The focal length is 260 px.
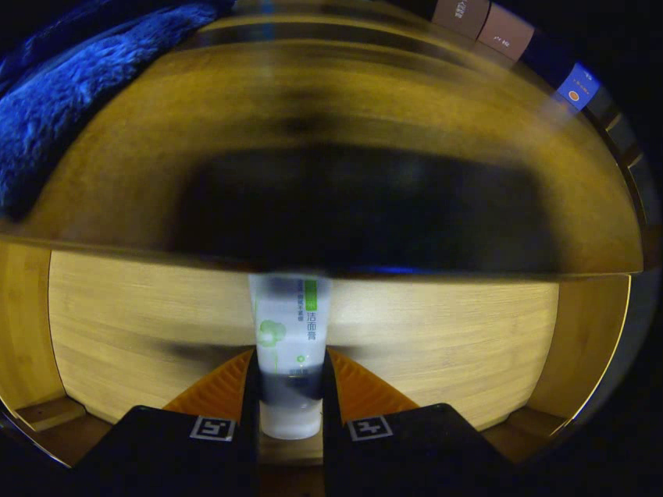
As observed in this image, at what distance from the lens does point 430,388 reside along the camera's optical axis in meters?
0.151

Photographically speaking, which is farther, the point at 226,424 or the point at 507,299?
the point at 507,299

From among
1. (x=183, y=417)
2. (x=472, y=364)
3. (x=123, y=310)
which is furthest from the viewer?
(x=472, y=364)

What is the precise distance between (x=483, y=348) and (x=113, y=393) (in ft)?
1.001

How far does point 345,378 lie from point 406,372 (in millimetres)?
70

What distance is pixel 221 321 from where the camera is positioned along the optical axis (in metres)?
0.139

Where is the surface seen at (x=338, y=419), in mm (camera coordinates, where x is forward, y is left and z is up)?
(70, -5, -67)

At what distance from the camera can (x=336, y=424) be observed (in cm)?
6.6

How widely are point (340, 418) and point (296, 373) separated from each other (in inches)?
1.73

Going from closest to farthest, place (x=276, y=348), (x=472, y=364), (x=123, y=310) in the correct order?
(x=276, y=348), (x=123, y=310), (x=472, y=364)

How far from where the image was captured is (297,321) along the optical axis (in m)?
0.111

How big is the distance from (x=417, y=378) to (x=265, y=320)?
121 millimetres

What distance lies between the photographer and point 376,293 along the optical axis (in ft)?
0.507

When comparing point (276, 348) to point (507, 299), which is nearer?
point (276, 348)

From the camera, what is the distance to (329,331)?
0.148 meters

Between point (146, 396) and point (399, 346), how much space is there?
19.3 cm

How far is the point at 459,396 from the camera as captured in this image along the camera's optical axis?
0.153 m

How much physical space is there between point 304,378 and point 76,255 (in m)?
0.202

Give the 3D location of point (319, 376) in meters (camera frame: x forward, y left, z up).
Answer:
(0.114, 0.004, -0.074)

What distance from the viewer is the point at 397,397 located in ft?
0.278

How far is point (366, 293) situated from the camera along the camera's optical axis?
154 millimetres

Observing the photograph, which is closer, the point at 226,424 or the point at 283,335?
the point at 226,424

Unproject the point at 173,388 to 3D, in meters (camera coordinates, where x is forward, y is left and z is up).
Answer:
(0.127, 0.106, -0.115)
